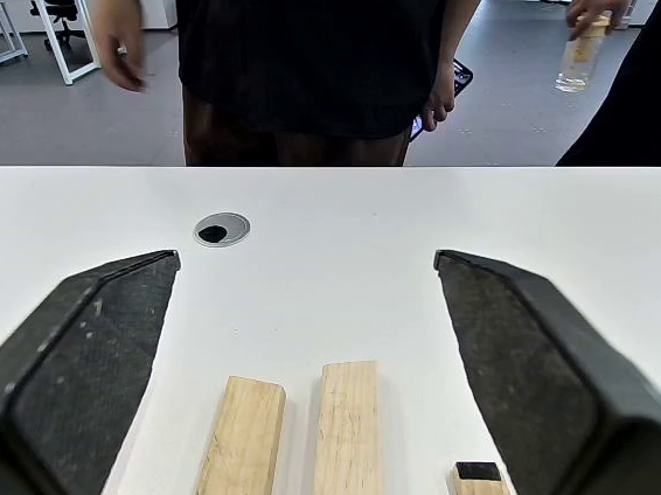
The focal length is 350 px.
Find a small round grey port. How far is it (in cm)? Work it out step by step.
Position in the image: (222, 229)
Edges: (195, 229), (249, 229)
Size in the image = 249 - 195 = 54 px
Actual size ≈ 5.2 cm
Depth = focal length · actual size / size in the image = 350 · 5.2 / 54 = 33.7 cm
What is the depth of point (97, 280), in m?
0.069
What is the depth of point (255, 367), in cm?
24.5
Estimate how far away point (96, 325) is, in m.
0.066
